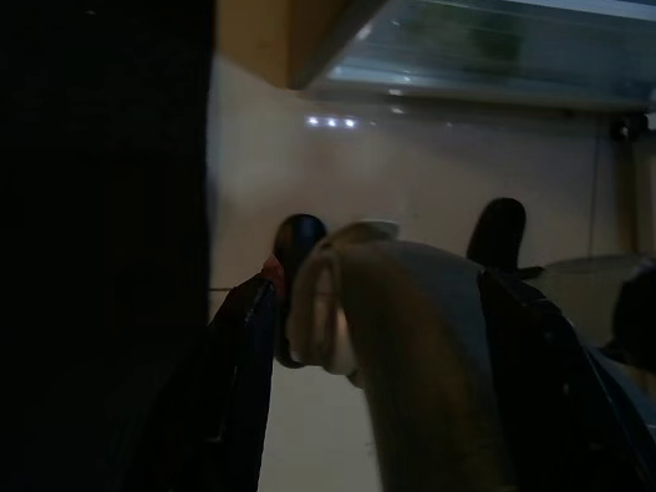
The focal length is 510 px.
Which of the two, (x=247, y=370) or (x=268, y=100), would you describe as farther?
(x=268, y=100)

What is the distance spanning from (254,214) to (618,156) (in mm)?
508

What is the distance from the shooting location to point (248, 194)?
1.957 ft

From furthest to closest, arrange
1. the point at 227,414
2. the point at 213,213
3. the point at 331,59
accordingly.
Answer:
the point at 213,213 → the point at 331,59 → the point at 227,414

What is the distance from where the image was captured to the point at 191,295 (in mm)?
579

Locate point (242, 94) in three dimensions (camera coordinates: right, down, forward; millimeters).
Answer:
(-99, -176, 585)

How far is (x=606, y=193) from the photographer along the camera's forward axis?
690mm

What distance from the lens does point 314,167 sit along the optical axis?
2.013ft

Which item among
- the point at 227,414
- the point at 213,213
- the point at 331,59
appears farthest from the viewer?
the point at 213,213

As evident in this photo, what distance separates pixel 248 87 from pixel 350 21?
27.7 centimetres

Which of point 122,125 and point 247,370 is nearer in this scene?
point 247,370

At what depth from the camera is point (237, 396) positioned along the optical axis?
3.06 inches

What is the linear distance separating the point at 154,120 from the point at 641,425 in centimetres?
56.3

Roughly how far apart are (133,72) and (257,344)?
0.537 meters

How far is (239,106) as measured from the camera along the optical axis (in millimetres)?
586

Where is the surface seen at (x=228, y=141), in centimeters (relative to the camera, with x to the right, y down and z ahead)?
(-11.5, -12.1, 58.6)

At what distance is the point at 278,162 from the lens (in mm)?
602

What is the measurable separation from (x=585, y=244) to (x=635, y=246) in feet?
0.252

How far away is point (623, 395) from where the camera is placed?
7.5 centimetres

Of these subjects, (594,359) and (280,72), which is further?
(280,72)

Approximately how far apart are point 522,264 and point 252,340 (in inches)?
25.50

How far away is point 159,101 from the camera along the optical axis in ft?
1.824

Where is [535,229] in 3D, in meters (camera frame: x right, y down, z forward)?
(0.282, -0.022, 0.677)
